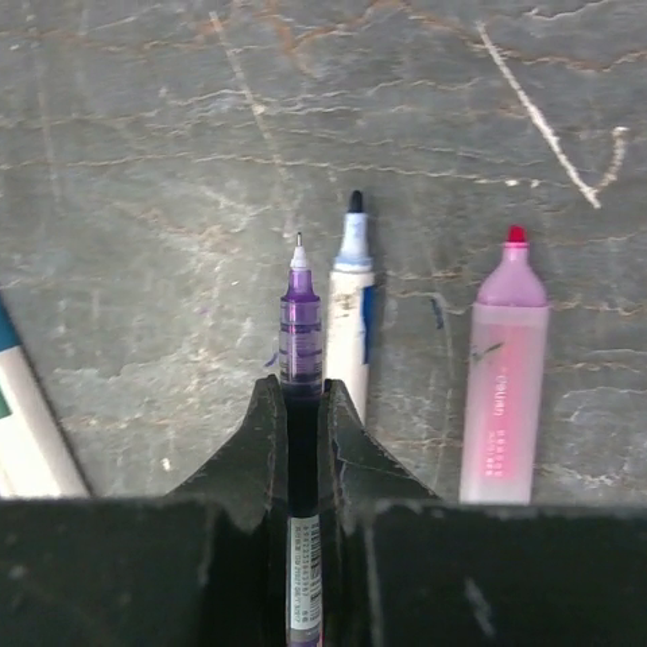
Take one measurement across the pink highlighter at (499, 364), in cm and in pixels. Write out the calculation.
Actual size ≈ 2.3 cm
Endpoints: (470, 362), (542, 368)
Size in the image = √((542 − 470)² + (368 − 362)²) = 72 px
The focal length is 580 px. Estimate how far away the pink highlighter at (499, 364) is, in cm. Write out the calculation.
Distance = focal length × actual size ÷ size in the image = 580 × 2.3 ÷ 72 = 18.5 cm
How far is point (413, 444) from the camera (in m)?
0.215
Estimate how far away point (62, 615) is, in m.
0.031
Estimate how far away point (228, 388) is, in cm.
22.6
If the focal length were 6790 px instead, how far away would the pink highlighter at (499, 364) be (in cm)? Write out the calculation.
Distance = focal length × actual size ÷ size in the image = 6790 × 2.3 ÷ 72 = 216.9 cm
